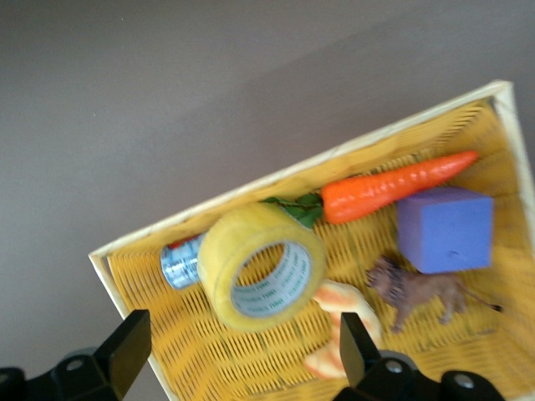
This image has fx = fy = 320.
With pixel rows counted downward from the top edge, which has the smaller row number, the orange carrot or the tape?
The orange carrot.
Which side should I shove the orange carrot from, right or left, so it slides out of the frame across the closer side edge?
Left.
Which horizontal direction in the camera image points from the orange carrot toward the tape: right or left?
Left.
